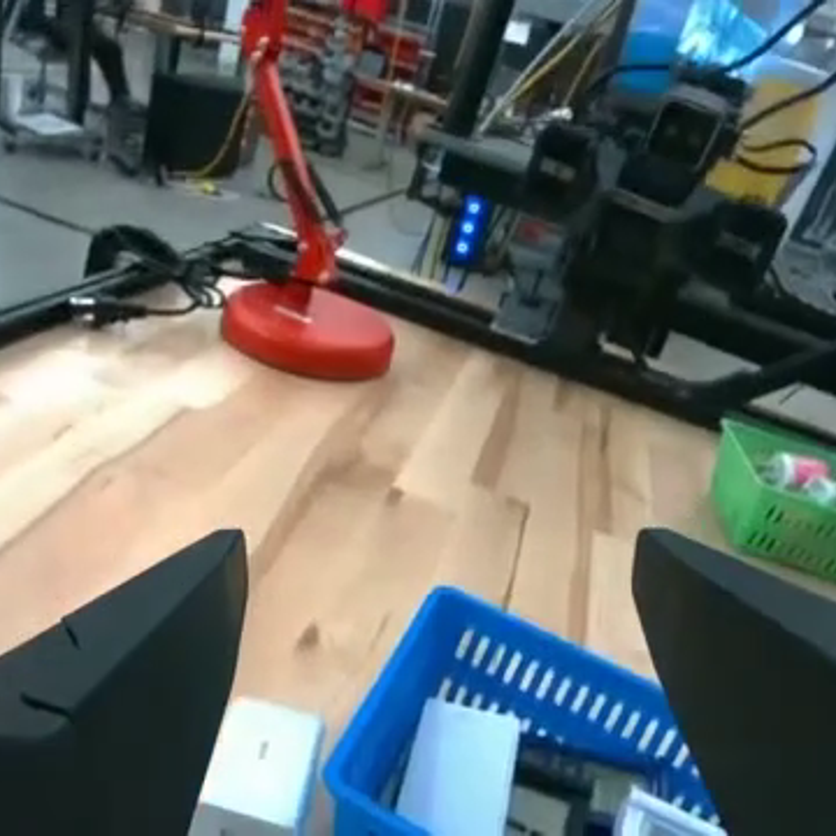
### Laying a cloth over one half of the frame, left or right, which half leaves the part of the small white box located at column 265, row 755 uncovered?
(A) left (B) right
B

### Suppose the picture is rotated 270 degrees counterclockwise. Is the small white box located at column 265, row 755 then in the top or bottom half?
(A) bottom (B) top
B

